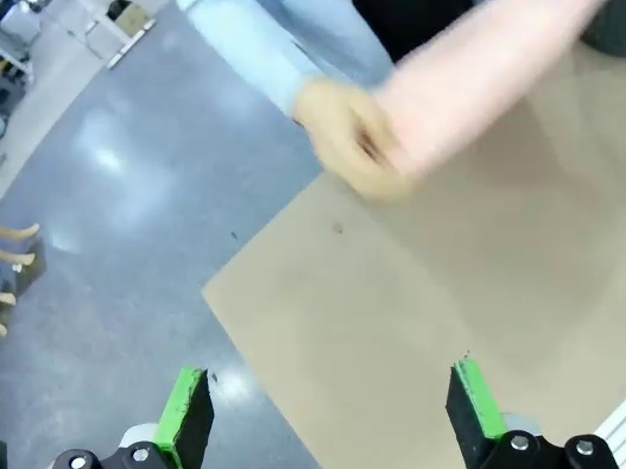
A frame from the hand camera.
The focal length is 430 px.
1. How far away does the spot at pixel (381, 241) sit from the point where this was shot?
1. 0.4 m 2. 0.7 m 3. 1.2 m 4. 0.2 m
2
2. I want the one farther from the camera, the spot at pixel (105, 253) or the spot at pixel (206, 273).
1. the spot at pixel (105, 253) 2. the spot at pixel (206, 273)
1
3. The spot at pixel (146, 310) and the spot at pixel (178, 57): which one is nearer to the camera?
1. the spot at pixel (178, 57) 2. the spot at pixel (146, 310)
2
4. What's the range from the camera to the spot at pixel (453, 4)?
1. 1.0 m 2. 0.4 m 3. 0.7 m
3
